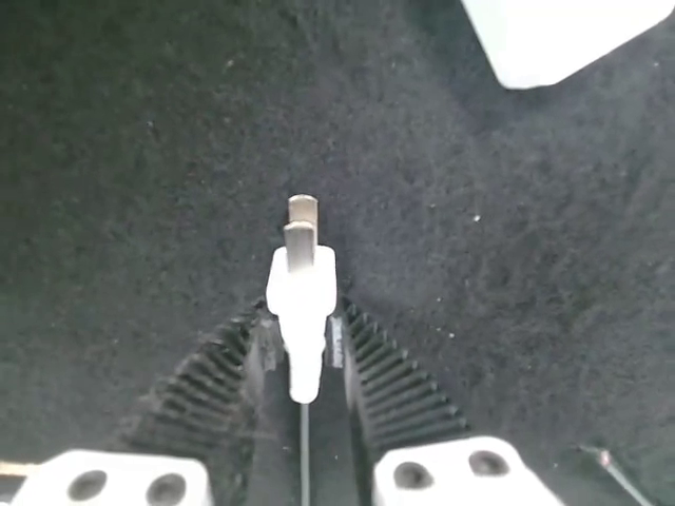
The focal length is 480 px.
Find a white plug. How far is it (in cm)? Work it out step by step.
Position in the image: (303, 281)
Edges: (267, 299), (335, 299)
Size in the image = 335 − 267 = 68 px
Physical size ≈ 1.6 cm
Depth = focal length × physical size ÷ size in the image = 480 × 1.6 ÷ 68 = 11.3 cm
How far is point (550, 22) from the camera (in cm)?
8.7
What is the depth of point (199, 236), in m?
0.115
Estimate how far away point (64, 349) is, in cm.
12.1
